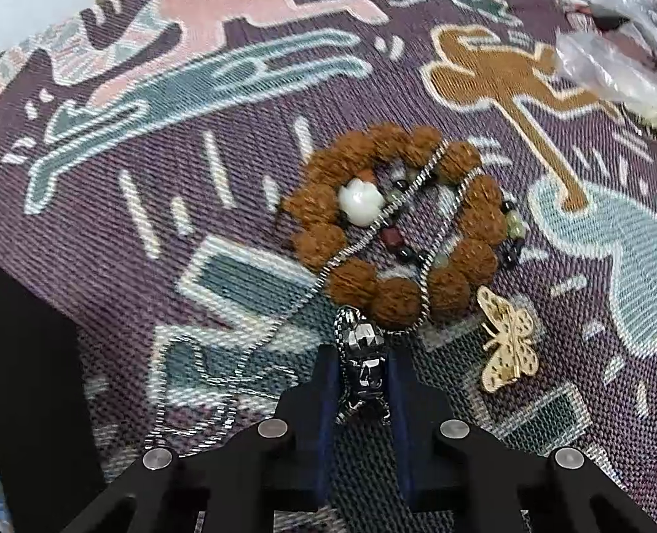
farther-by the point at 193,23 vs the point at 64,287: 9.7 cm.
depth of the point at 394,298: 12.5 cm.
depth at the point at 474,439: 7.1 cm.
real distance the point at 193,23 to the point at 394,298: 26.2 cm.
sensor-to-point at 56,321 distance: 11.5 cm.
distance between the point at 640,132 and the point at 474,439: 29.6 cm.
